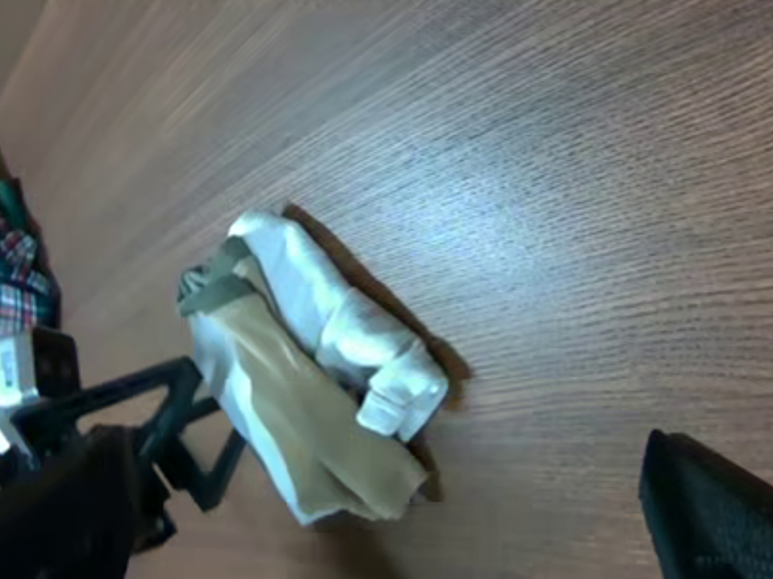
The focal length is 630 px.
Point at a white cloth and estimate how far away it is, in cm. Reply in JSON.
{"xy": [364, 347], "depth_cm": 29.1}
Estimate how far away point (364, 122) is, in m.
0.287
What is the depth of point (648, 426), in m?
0.217
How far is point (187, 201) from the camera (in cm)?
40.7
